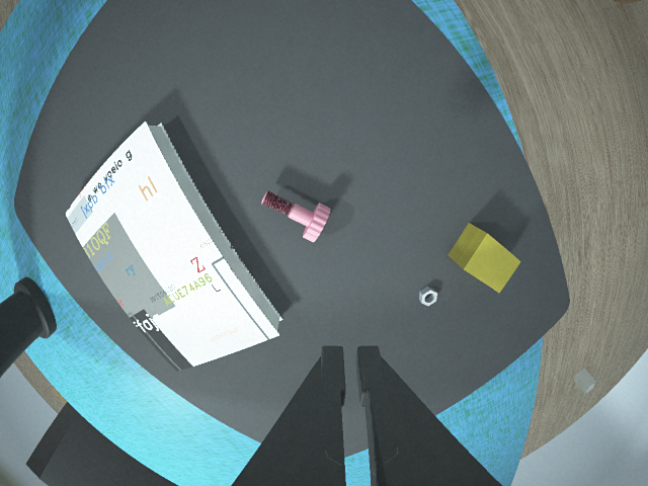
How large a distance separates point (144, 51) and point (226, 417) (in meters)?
0.38

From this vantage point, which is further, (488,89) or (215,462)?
(215,462)

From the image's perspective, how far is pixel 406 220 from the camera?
17.8 centimetres

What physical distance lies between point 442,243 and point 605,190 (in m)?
1.67

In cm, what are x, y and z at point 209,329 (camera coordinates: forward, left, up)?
(18.3, 8.8, -6.6)

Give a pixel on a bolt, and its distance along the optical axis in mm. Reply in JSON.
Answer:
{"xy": [301, 215], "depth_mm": 159}

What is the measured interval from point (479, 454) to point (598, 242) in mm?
1531

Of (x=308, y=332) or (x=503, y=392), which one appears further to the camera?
(x=503, y=392)

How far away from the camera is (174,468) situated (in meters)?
0.35

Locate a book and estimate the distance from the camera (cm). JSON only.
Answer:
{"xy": [168, 255], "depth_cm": 16.2}

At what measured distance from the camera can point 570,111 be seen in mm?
739

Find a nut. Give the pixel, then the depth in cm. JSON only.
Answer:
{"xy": [430, 298], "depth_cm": 19.7}

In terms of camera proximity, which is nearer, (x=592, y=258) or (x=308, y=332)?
(x=308, y=332)

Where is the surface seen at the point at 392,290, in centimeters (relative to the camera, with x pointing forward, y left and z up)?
(19.7, -5.2, -3.6)

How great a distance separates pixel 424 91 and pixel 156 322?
26.6 centimetres

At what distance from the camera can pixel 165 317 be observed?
18.0 cm

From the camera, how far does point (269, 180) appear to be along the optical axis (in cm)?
16.7

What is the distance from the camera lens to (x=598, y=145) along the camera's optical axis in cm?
77.9

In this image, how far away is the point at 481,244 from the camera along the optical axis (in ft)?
0.52

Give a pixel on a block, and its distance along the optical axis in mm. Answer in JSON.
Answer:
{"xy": [484, 257], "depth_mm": 161}

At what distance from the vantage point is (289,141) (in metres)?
0.16
